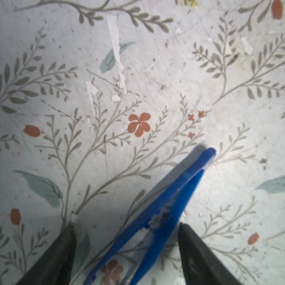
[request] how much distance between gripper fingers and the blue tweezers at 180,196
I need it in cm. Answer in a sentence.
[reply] I'd put it at 3.9 cm.
